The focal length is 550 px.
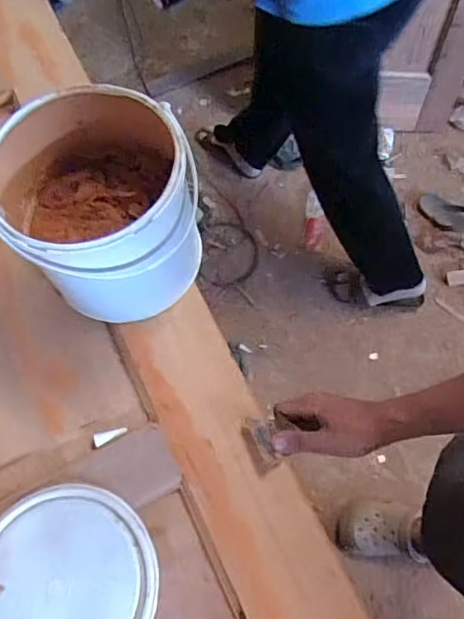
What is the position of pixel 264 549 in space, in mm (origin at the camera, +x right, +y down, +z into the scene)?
(32, 233, 554)

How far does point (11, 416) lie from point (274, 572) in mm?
320

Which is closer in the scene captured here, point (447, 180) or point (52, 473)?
point (52, 473)

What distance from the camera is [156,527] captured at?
1.854 feet

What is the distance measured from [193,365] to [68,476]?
0.17 metres

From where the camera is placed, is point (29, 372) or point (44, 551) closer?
point (44, 551)

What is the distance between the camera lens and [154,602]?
21.02 inches

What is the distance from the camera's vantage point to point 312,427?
59.0 cm

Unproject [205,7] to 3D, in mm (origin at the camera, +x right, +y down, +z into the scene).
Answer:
(-95, -1085, 1931)

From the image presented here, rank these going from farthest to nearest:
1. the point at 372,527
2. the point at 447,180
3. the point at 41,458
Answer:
the point at 447,180 → the point at 372,527 → the point at 41,458

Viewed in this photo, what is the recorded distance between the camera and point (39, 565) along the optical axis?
0.54 meters

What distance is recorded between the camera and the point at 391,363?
150.2cm

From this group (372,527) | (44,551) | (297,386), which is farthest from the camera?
(297,386)

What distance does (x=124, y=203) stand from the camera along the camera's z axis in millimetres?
588

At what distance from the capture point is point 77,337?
0.64 metres

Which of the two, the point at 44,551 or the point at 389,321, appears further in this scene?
the point at 389,321

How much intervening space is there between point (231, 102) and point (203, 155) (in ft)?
0.98

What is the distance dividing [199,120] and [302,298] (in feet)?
2.53

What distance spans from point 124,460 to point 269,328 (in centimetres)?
98.5

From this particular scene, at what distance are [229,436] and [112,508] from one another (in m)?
0.13

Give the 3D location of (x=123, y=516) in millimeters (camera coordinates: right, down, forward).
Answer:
(-105, 200, 555)

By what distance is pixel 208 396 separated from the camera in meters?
0.61

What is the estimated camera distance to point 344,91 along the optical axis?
1024 mm
